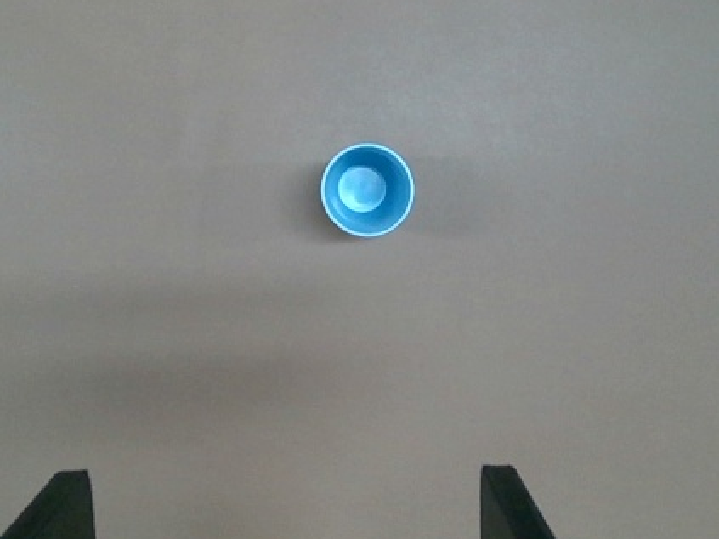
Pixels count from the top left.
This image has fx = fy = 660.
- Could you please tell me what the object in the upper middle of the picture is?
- It is a small, round blue cup seen from above.
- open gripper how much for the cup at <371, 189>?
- 0.086m.
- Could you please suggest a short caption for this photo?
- Blue cup on a plain surface
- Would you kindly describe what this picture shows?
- A round blue cup, seen from above, sits on a plain greyish-brown surface, with two dark gripper fingers visible at the bottom edge.
